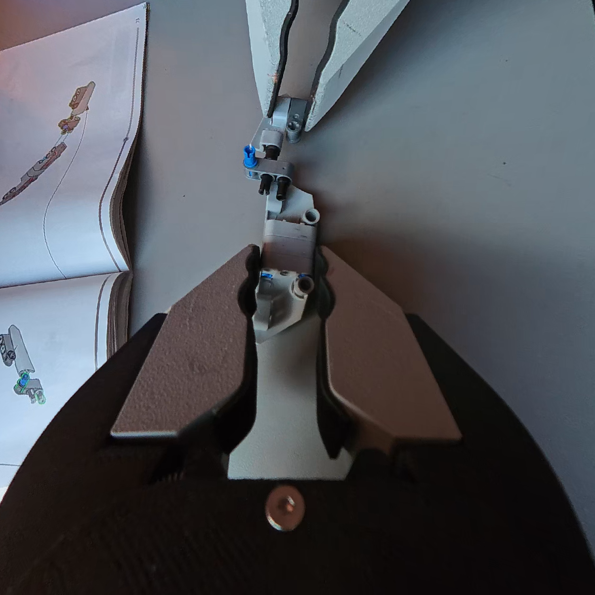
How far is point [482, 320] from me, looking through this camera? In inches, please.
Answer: 5.4 in.
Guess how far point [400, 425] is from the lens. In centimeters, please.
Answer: 6.8 cm.
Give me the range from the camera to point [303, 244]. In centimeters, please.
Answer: 14.2 cm.
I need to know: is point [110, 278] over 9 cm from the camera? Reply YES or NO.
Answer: YES.
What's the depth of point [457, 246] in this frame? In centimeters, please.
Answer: 14.3 cm.
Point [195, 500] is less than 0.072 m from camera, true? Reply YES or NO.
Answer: YES.
